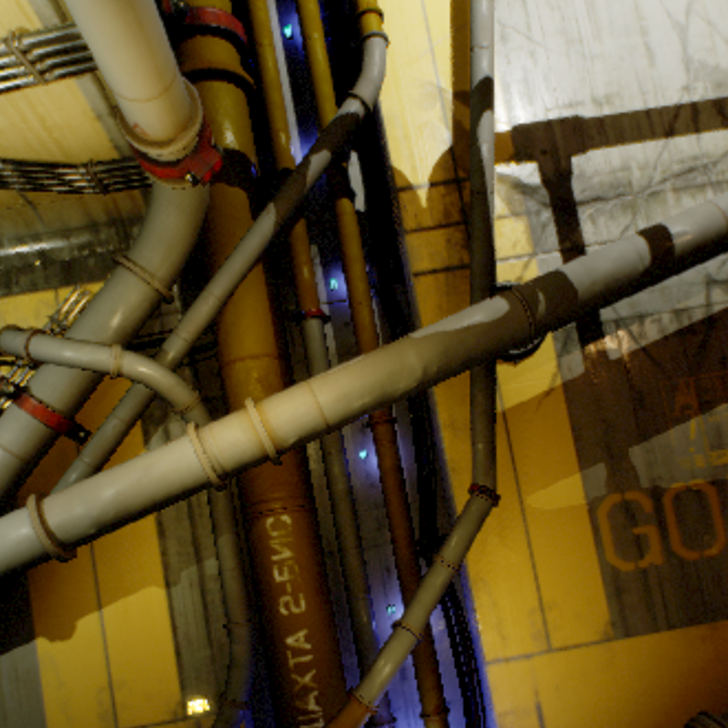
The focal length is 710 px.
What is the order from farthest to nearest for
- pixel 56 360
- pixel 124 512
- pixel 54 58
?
pixel 56 360
pixel 124 512
pixel 54 58

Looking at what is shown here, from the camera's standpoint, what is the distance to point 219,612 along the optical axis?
21.9 ft

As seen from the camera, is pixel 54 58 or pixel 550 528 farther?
pixel 550 528

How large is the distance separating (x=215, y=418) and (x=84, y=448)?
1.42 meters

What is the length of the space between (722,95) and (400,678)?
7169 mm

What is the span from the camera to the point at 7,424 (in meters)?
6.41

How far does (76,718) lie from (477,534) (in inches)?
170

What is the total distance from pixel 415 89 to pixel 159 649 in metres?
6.42

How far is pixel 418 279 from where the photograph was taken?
7625 mm

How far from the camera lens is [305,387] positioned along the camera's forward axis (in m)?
6.10

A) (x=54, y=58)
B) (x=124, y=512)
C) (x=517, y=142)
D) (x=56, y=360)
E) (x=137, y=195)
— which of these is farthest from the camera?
(x=517, y=142)

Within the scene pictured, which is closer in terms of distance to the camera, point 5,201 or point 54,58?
point 54,58

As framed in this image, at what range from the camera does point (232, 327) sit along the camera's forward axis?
719 centimetres

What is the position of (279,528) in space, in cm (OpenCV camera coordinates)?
(-82, 161, 664)

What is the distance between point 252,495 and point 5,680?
118 inches

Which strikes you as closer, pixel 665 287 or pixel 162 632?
pixel 162 632

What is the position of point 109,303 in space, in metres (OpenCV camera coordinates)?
(-2.34, -0.50, 6.72)

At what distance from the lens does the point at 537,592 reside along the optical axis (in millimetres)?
6757

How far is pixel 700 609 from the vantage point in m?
6.73

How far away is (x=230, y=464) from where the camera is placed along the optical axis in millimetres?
5925

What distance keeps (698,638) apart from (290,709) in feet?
13.5

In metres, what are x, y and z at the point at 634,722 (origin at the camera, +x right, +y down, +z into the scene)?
(2.67, 3.53, 6.42)

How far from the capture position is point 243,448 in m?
5.91
